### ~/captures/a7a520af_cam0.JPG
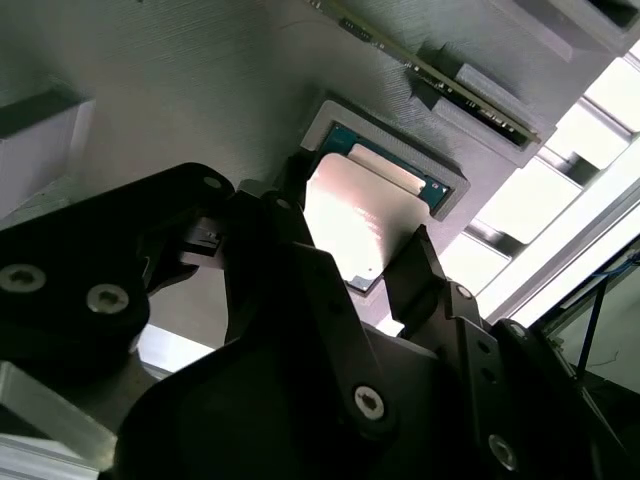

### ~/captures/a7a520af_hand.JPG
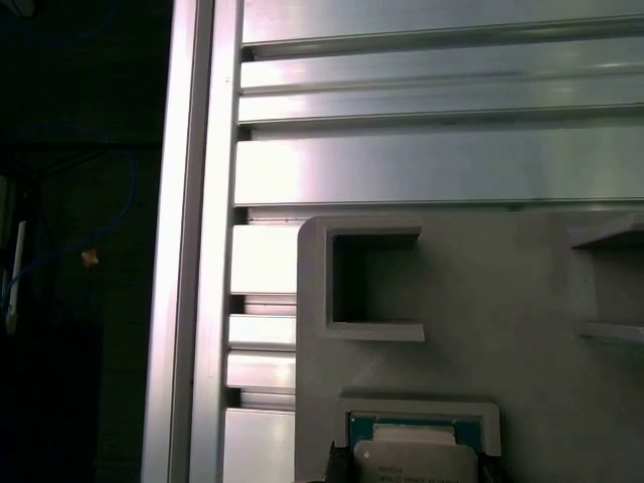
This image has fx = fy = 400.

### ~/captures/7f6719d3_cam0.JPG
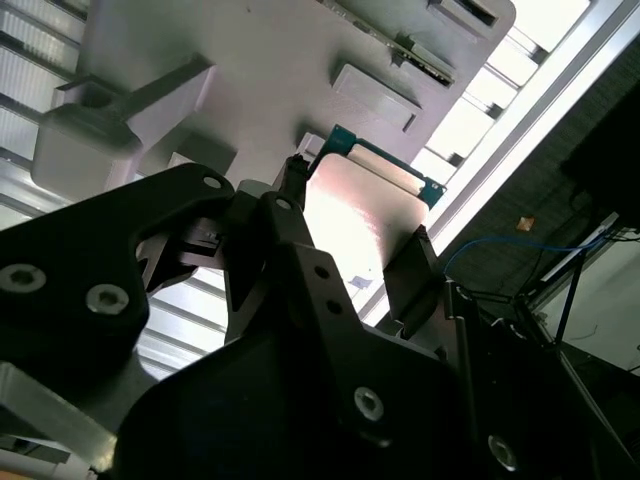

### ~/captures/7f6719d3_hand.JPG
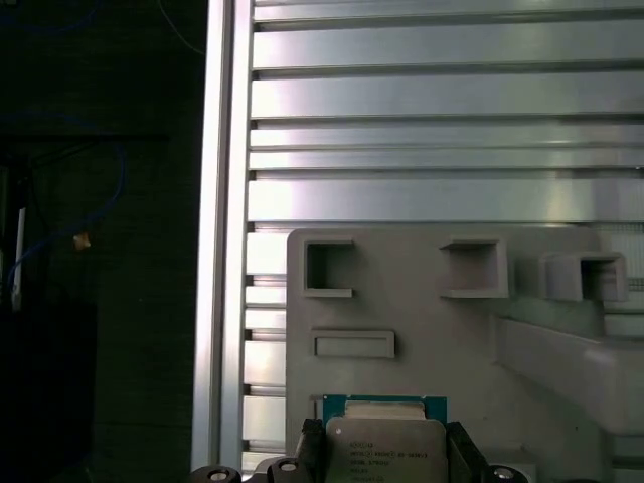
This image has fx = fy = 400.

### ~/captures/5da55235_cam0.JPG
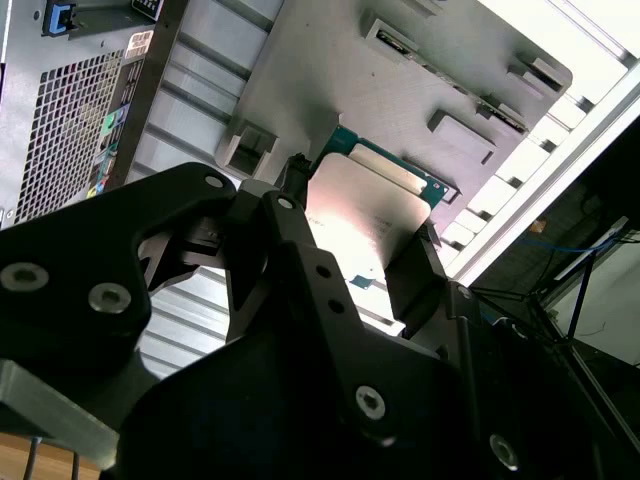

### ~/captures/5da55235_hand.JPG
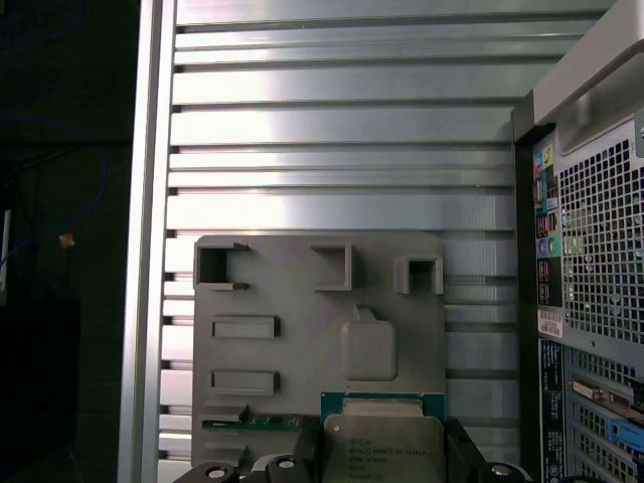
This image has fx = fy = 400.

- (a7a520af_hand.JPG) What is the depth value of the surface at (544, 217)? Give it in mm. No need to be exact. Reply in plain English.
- Somewhere near 151 millimeters.
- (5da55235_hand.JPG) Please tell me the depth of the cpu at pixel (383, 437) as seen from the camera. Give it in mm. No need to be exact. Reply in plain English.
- 127 millimeters.
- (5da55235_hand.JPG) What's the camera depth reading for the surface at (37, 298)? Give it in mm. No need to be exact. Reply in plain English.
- 1171 millimeters, roughly.
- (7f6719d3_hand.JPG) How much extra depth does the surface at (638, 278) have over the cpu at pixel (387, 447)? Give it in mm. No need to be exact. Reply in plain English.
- About 154 millimeters further away.
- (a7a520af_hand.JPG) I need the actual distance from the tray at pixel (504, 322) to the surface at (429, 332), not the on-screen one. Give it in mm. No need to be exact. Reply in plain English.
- Just about 28 millimeters.
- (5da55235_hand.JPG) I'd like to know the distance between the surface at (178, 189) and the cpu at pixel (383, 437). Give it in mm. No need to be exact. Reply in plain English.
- Best guess: 310 millimeters.
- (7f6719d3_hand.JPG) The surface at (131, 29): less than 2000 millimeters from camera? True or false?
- true
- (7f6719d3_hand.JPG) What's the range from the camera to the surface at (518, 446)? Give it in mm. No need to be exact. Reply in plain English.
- Approximately 265 millimeters.
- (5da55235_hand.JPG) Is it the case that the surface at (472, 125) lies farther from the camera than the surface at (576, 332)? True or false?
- true
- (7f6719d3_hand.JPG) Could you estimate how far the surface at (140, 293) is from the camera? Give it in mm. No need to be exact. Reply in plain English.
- It's about 1099 millimeters away.
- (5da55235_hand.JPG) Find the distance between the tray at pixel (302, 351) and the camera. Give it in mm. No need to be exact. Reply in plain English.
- Estimated at 342 millimeters.
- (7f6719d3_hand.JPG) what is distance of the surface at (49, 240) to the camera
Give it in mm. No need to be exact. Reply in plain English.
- About 1122 millimeters.
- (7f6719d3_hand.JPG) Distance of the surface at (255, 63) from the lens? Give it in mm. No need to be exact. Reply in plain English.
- Depth: 307 millimeters.
